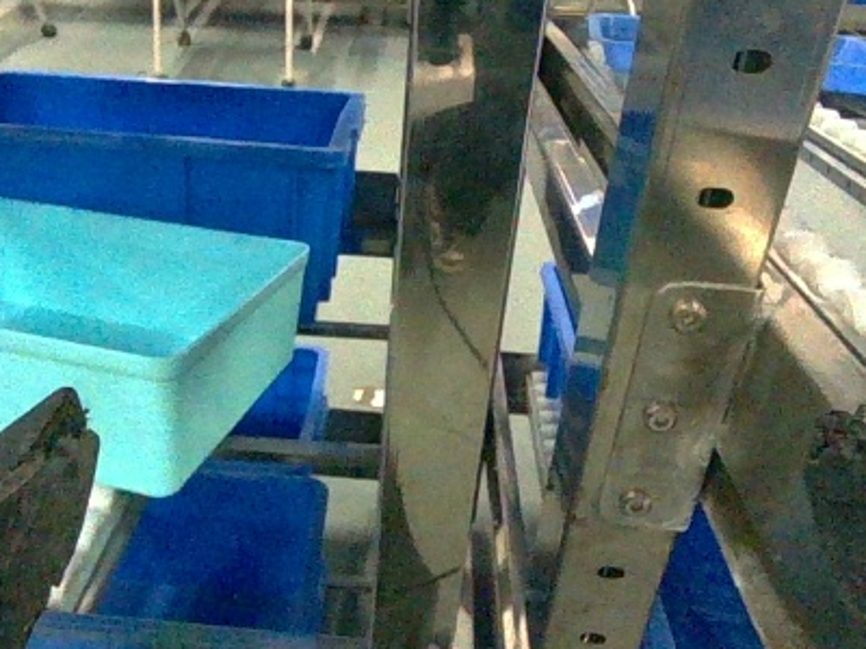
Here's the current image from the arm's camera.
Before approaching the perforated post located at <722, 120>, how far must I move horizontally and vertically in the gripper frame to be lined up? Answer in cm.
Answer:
It's 10.4 cm right and 4.4 cm down in the gripper's frame.
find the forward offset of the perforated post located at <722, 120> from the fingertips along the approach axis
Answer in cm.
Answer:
Around 19.1 cm to go.
